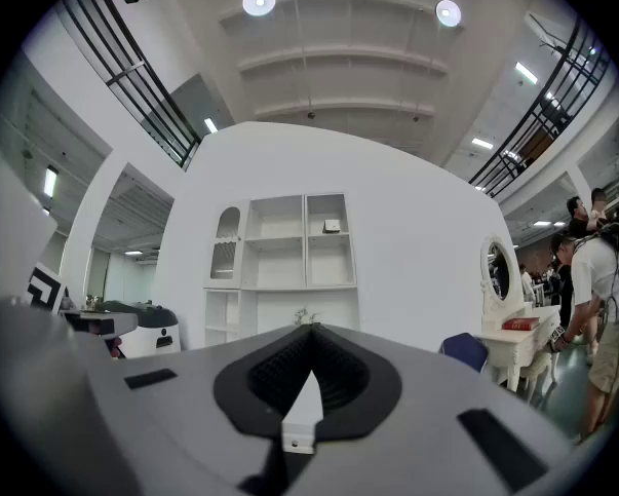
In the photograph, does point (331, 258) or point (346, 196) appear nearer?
point (346, 196)

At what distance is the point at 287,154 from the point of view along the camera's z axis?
4.990 feet

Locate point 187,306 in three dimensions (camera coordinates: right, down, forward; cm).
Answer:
(-105.9, 50.4, 109.6)

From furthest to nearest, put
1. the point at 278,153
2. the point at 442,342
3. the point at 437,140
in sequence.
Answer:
the point at 437,140 → the point at 278,153 → the point at 442,342

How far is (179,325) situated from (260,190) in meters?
1.442

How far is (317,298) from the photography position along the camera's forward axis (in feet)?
3.453

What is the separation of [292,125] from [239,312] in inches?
86.04

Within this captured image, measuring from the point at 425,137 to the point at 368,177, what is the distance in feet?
17.327

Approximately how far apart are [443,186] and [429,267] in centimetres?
94.3

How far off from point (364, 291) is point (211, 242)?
3.676ft

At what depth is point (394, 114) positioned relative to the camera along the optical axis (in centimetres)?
355.8

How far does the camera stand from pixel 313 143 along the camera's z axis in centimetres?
155.3

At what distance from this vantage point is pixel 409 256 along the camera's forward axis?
1.060 metres

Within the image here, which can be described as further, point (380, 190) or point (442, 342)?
point (380, 190)

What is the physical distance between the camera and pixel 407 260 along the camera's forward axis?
3.451 ft

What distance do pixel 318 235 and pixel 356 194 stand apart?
24.36 inches

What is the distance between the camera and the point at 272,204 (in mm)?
1135

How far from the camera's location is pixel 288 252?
1.175 metres

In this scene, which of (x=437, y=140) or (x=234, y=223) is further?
(x=437, y=140)

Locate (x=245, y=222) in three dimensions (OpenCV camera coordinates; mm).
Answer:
(-433, -175, 1008)

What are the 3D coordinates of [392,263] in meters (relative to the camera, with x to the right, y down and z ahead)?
(0.611, 0.112, 1.057)

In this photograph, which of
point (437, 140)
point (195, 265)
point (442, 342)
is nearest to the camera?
point (442, 342)

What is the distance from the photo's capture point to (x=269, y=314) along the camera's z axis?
1.049 m
